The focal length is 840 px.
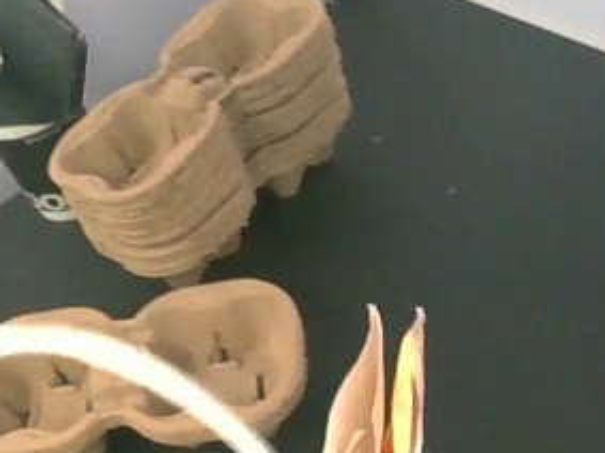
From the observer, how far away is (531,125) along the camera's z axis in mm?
641

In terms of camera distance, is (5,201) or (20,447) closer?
(20,447)

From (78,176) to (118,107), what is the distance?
6.7cm

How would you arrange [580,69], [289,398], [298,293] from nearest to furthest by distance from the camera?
[289,398] → [298,293] → [580,69]

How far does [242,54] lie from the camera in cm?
61.5

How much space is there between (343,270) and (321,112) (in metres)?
0.112

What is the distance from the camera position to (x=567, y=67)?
685 mm

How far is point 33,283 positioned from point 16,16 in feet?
1.676

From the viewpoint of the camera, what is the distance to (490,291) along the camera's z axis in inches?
20.96

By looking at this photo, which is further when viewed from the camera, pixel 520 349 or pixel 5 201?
pixel 5 201

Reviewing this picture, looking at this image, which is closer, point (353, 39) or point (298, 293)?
point (298, 293)

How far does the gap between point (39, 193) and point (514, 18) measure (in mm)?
424

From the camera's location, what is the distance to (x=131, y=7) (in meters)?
0.772

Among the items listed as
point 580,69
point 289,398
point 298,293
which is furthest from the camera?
point 580,69

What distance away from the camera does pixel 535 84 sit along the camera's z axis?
67.7 cm

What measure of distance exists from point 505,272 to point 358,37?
319 mm

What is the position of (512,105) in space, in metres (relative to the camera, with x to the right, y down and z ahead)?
(0.156, -0.090, 0.663)

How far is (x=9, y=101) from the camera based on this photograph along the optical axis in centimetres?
15.1

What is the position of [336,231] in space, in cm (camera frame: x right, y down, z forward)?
(2.3, 0.5, 59.8)

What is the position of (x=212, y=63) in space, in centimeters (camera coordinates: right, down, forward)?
(-6.5, -11.5, 60.5)

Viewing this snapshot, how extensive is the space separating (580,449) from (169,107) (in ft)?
1.064

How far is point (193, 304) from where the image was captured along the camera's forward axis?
50.2 cm

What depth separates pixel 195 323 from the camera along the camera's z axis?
502 millimetres
